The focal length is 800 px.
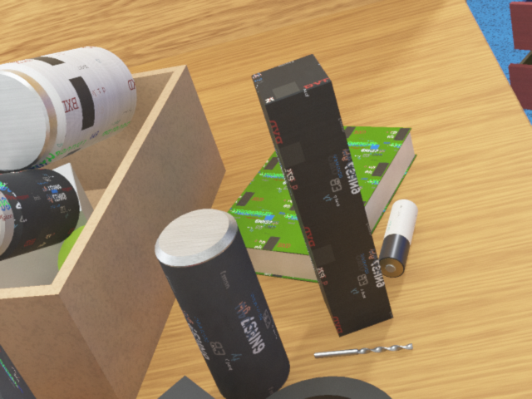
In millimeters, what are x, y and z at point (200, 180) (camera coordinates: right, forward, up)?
(-60, 736, 17)

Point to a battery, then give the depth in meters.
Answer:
(397, 238), 0.610 meters

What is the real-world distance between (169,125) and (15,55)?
0.48 m

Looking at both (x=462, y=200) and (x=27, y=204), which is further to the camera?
(x=462, y=200)

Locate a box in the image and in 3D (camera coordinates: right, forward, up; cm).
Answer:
[324, 190], at (3.7, 50.4, 0.5)

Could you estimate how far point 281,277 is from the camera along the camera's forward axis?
64.2 cm

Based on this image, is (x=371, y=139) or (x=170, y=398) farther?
(x=371, y=139)

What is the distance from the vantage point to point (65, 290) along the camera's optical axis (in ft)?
1.67

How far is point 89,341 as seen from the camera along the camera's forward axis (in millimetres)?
529

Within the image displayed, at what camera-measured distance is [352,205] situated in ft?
1.69

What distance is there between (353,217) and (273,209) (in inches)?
6.24

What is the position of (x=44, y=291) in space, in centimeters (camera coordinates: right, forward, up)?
(-14.0, 50.8, -5.8)

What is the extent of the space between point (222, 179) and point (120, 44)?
0.36 m

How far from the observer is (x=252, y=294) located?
50.2cm

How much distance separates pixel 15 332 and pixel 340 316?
220 millimetres

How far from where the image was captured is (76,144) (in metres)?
0.65

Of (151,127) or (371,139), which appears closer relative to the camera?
(151,127)

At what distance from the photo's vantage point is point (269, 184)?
703 mm

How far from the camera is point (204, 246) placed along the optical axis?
0.47 meters
